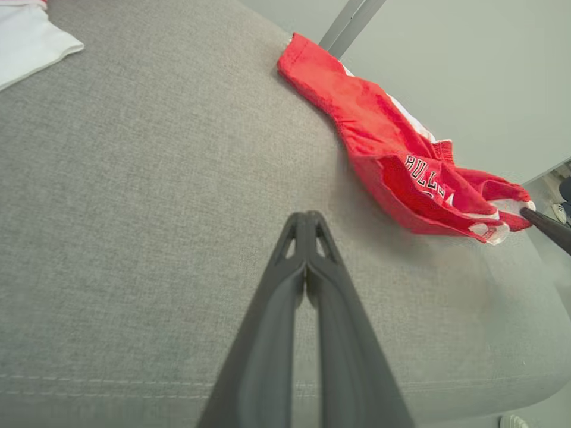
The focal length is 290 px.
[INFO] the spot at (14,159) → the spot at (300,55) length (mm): 294
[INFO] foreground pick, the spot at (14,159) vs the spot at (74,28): spot at (14,159)
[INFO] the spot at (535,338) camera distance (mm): 396
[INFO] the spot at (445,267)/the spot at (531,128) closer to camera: spot at (445,267)
